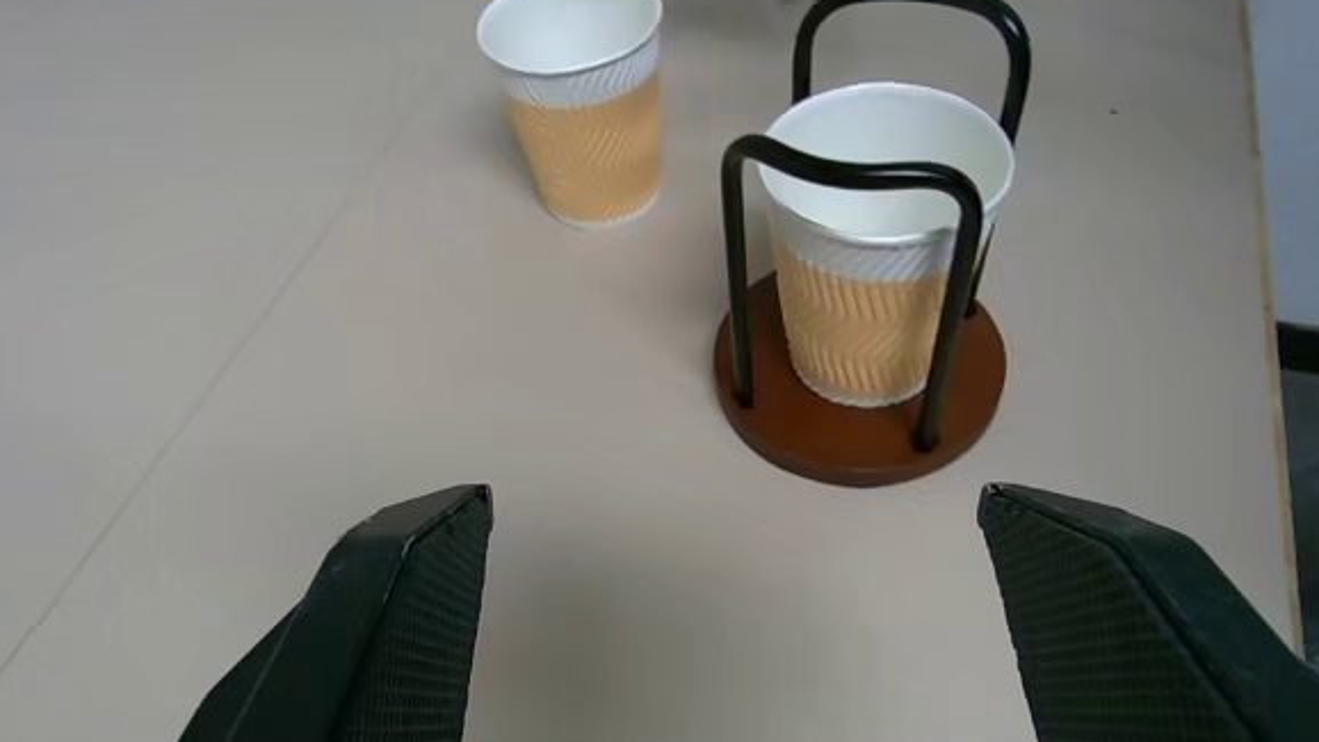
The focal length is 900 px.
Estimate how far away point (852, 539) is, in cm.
30.0
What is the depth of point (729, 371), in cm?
33.6
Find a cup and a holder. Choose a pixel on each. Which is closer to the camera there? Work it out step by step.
Cup: at (571, 37), depth ≈ 37.7 cm
Holder: at (824, 441), depth ≈ 31.3 cm
Comparison: 31.3 < 37.7
Closer to the camera: holder
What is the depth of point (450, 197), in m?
0.421
